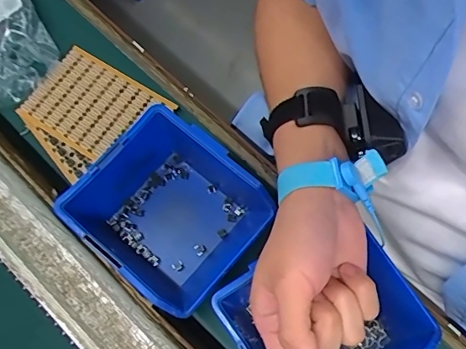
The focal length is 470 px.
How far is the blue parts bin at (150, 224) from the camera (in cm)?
39.0
